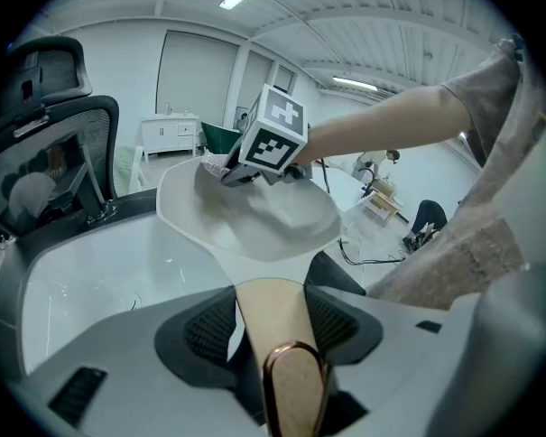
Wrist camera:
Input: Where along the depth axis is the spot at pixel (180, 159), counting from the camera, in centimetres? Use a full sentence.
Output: The estimated depth of the spot at pixel (180, 159) from the camera is 217.0 centimetres.
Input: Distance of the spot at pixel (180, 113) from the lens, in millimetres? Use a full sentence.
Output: The camera sees the spot at pixel (180, 113) at a depth of 2055 millimetres.
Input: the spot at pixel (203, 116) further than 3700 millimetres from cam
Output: Nope.
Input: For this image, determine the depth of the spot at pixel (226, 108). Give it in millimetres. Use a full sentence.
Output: The spot at pixel (226, 108) lies at roughly 2606 millimetres from the camera.
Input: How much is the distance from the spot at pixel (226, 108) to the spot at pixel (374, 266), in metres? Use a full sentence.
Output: A string stretched from the spot at pixel (226, 108) to the spot at pixel (374, 266) would measure 4.142 metres.
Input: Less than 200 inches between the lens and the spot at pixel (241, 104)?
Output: Yep.
